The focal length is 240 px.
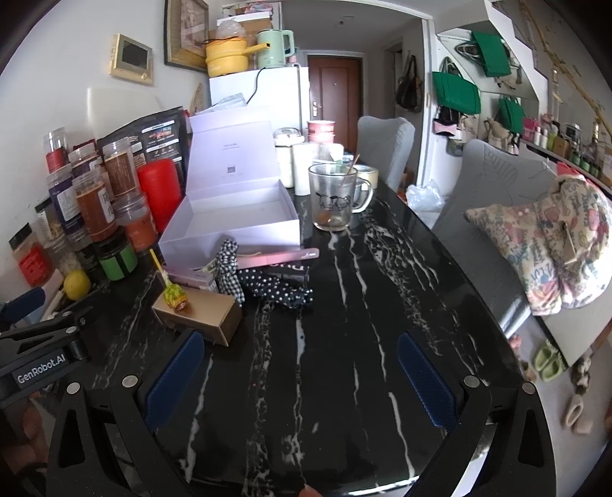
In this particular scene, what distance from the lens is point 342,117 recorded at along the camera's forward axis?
342.7cm

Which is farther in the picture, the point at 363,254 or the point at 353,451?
the point at 363,254

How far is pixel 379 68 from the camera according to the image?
2414 mm

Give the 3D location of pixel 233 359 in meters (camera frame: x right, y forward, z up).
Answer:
(-0.070, 0.226, -0.104)

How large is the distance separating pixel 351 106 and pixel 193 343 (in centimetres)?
424.9

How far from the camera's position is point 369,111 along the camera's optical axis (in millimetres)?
3089

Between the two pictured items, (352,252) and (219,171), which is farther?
(219,171)

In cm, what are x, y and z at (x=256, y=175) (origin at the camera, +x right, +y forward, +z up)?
(-10.2, 51.1, 19.6)

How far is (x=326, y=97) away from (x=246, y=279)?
4050mm

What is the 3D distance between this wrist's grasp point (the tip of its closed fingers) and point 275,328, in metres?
0.140

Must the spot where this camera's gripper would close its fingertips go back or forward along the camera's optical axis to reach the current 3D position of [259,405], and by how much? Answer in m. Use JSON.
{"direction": "forward", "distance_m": 0.056}

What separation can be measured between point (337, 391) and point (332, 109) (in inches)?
163.97

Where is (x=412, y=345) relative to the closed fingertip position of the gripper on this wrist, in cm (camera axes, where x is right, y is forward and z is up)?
(4.7, -4.1, 0.0)

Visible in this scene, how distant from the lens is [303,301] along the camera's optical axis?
10.92 inches

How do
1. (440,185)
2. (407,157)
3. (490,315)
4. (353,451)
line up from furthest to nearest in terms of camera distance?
(440,185) > (407,157) > (490,315) > (353,451)

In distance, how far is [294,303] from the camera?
0.893 ft

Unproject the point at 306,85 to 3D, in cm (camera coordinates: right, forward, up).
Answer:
(2.7, 95.1, 89.1)

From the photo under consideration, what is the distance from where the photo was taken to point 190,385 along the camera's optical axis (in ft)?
0.649

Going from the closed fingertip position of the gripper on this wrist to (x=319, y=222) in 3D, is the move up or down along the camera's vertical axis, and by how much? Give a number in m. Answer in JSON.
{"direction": "up", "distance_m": 0.107}

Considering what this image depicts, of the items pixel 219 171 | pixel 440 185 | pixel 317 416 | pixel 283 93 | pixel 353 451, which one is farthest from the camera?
pixel 440 185

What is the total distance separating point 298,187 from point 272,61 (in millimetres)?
880

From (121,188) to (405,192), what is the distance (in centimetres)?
215.4

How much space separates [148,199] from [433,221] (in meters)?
1.946

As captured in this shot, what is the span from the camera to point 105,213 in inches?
11.26

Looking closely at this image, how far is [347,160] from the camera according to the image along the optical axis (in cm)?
84.7

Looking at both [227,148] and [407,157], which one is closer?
[227,148]

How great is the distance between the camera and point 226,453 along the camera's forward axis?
0.471 feet
